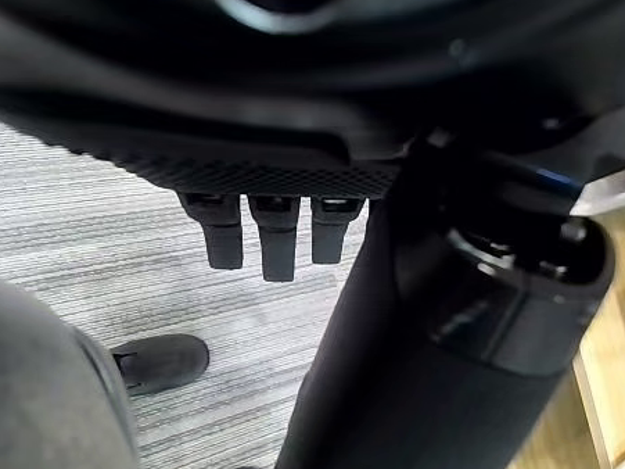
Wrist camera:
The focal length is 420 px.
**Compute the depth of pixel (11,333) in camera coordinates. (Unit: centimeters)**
It's about 10.5 centimeters away.

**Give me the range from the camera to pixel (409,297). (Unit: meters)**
Looks like 0.059 meters.

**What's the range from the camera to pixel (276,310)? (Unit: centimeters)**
Roughly 58.9 centimeters.

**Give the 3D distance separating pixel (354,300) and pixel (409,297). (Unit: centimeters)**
Straight line: 1.2 centimeters.

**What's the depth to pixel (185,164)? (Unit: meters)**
0.072 meters, roughly.

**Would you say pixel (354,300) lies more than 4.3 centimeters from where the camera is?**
yes

